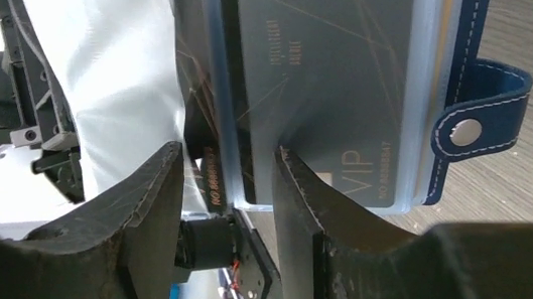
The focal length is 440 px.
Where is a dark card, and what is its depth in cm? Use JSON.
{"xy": [317, 25], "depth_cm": 12.2}
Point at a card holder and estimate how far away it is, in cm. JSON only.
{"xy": [478, 116], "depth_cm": 11.6}
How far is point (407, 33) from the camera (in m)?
0.12
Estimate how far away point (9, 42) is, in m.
0.23
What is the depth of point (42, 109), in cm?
22.6
